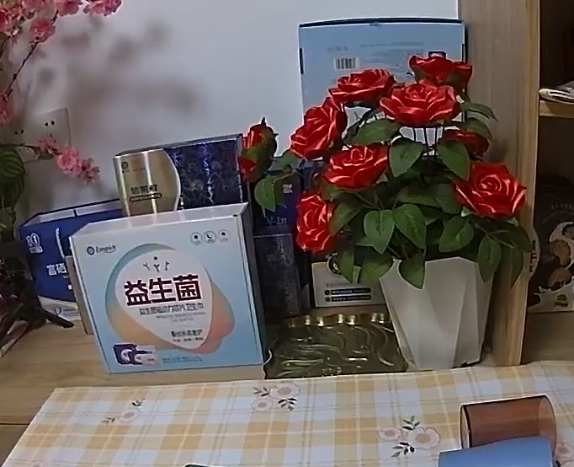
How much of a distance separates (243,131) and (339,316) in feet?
1.282

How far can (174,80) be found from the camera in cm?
96.1

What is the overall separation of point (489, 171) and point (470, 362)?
0.309m

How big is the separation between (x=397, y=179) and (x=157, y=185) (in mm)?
421

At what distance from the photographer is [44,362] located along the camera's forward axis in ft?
2.923

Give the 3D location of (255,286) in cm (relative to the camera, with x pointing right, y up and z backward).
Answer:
(-4.7, -7.6, -76.0)

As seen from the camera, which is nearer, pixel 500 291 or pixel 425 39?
pixel 500 291

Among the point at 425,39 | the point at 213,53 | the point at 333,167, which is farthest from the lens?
the point at 213,53

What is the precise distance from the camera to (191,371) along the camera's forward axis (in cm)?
78.6

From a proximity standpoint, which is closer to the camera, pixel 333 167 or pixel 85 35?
pixel 333 167

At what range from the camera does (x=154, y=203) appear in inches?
33.05

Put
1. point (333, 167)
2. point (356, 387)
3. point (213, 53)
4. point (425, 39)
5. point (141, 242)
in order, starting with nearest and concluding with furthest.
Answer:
point (333, 167), point (356, 387), point (141, 242), point (425, 39), point (213, 53)

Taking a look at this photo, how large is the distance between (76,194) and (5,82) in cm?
29.3

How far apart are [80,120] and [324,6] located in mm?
524

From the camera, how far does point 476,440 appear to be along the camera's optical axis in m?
0.447

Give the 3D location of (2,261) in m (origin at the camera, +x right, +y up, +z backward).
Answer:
(-0.601, -0.028, -0.971)

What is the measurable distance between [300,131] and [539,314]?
0.545 metres

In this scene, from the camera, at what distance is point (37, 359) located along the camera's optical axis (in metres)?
0.903

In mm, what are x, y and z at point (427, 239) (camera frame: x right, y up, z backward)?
(158, -5, -572)

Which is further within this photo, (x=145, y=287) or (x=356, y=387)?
(x=145, y=287)

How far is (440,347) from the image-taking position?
66.8cm

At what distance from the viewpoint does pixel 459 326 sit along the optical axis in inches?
25.52

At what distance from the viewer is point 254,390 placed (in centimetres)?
66.6
